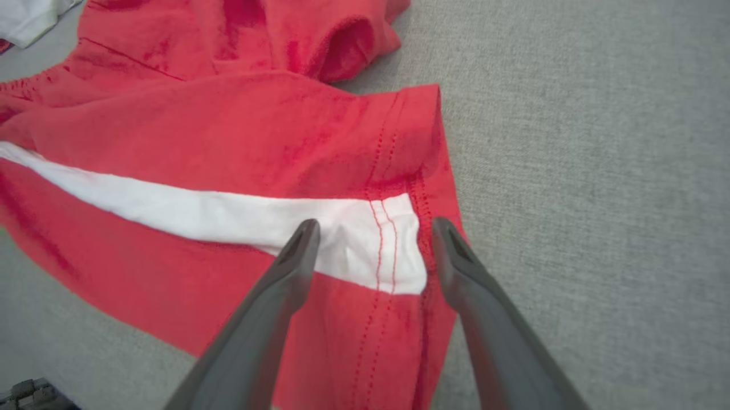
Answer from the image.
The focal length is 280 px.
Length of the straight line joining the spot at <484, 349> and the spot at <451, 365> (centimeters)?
4.2 centimeters

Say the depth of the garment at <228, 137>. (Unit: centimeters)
12.9 centimeters

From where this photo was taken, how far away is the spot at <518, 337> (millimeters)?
62 millimeters

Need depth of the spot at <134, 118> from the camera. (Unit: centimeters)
13.8 centimeters

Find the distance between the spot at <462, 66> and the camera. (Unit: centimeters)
14.5 centimeters

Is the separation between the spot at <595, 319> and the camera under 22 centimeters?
yes

